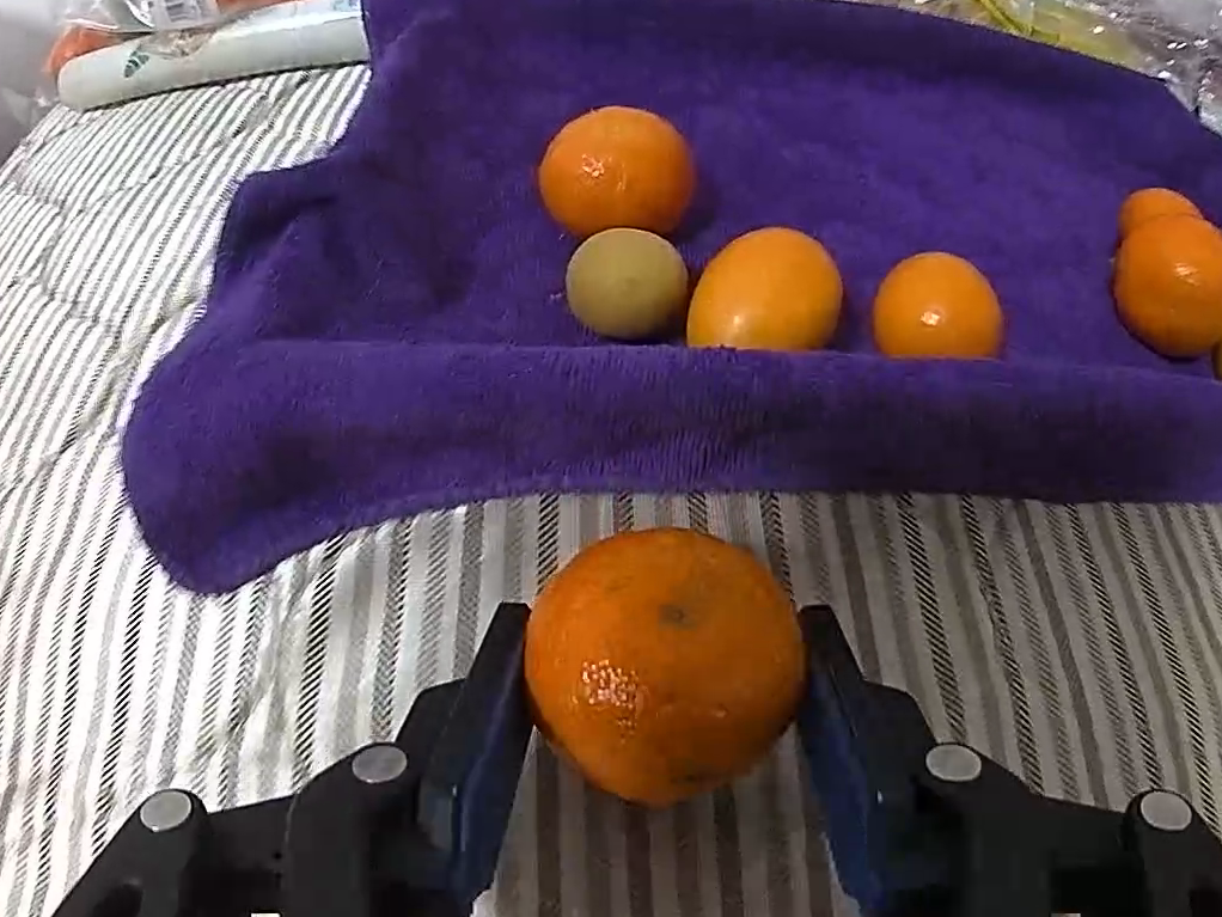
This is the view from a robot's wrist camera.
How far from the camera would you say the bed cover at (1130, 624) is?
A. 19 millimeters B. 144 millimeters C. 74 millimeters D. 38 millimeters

B. 144 millimeters

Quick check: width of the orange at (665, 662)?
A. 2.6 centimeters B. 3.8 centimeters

B. 3.8 centimeters

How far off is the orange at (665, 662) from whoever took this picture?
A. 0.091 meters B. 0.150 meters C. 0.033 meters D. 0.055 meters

A. 0.091 meters

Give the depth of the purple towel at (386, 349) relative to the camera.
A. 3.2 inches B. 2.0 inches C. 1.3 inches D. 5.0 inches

D. 5.0 inches

